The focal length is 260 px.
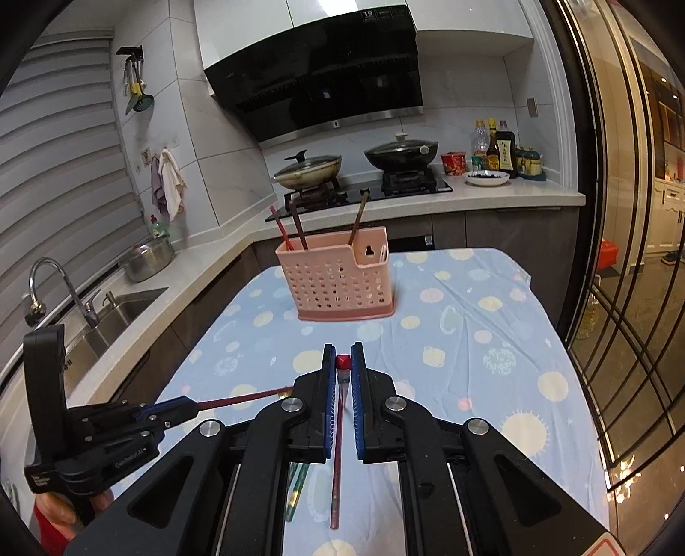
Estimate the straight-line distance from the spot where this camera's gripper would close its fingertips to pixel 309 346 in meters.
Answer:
0.32

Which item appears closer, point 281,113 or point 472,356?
point 472,356

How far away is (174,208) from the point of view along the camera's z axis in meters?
0.89

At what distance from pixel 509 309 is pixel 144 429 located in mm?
508

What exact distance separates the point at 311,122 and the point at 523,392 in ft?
4.49

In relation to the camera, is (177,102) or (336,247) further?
(177,102)

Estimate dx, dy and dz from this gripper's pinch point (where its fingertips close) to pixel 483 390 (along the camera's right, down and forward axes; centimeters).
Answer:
(17.6, 9.6, 15.9)

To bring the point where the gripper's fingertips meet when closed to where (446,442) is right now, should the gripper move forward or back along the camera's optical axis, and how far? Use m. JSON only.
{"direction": "back", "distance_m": 0.067}

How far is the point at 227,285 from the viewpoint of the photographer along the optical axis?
0.83m

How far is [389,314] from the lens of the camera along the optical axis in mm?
465

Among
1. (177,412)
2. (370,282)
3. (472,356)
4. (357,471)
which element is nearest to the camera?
(177,412)

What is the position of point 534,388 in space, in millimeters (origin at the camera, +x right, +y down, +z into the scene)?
(246, 132, 261)

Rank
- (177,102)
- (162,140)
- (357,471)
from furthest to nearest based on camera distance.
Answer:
1. (162,140)
2. (177,102)
3. (357,471)

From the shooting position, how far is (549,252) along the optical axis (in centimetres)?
80.0

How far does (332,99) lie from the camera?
1.03 m

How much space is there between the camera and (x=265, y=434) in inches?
2.40

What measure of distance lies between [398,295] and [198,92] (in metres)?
1.17

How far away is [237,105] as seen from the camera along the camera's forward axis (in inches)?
37.63

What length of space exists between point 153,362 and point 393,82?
1.37 meters

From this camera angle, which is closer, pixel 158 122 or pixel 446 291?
pixel 446 291

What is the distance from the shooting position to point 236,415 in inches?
13.10

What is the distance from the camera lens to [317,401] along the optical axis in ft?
0.26

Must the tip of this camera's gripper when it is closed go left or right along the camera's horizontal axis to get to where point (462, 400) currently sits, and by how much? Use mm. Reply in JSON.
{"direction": "right", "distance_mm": 146}

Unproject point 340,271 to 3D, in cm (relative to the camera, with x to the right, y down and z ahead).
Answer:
(-0.7, -2.6, 42.9)

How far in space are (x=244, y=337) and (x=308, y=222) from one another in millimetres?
537

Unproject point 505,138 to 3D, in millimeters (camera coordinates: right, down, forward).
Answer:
(689, -637, 849)

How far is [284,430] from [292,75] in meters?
1.21
